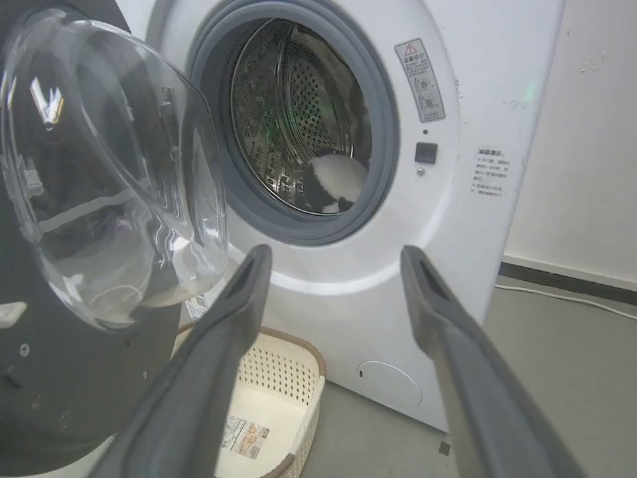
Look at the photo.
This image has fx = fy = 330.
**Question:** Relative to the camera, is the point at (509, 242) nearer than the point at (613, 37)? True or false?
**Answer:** false

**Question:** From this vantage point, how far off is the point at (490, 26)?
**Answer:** 263 millimetres

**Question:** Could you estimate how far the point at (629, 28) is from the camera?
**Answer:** 558 millimetres

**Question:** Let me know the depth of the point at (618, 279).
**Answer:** 752 millimetres

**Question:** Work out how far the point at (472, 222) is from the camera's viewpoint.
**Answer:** 344 millimetres

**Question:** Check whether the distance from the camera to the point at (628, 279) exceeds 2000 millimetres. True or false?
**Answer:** false

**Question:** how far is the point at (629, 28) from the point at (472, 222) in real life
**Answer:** 610 millimetres

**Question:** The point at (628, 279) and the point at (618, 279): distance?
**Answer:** 21 millimetres

